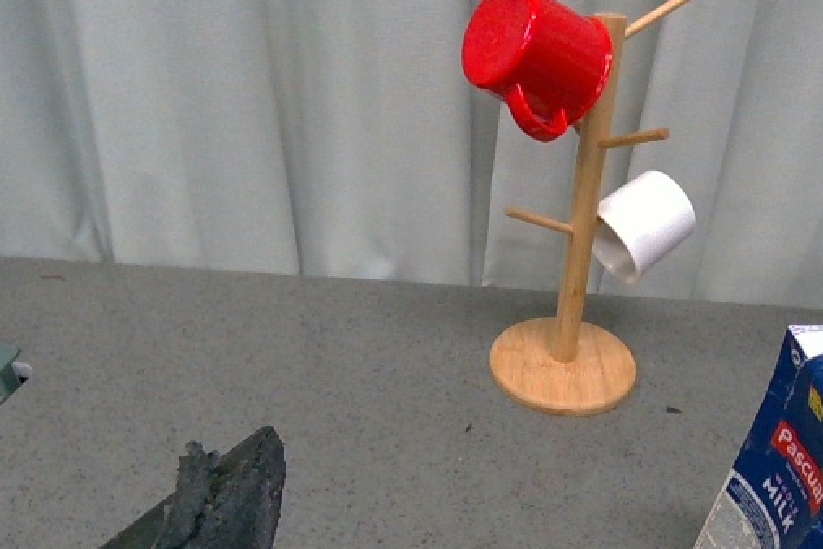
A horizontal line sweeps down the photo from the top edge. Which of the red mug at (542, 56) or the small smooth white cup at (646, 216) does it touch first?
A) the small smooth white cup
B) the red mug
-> B
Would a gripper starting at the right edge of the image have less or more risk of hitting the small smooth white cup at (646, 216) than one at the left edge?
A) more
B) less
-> A
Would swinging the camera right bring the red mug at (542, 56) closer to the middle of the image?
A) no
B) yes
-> B
